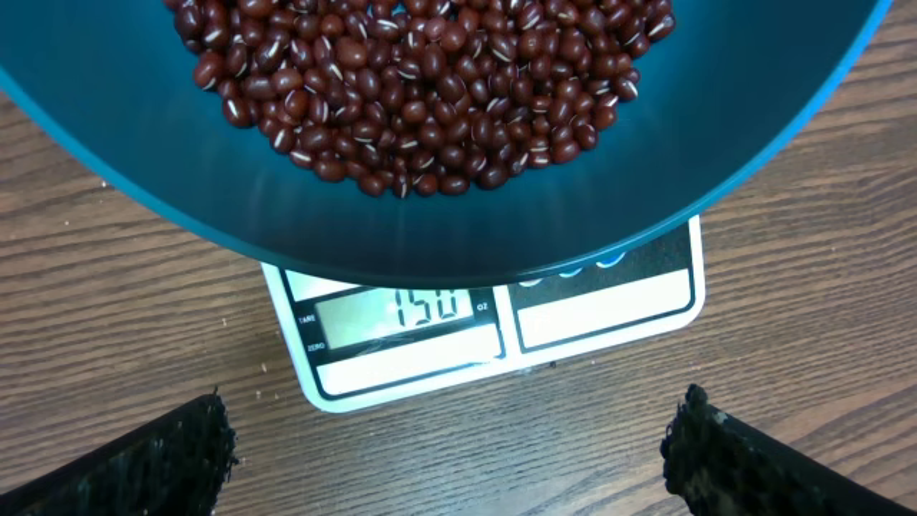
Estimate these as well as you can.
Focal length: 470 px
Robot, how far forward along the tool axis is the scale at (602, 293) from your fingertips in cm? No need to be exact. Just the number.
8
Check: the scale at (602, 293) lies to the left of the end effector? Answer yes or no.
No
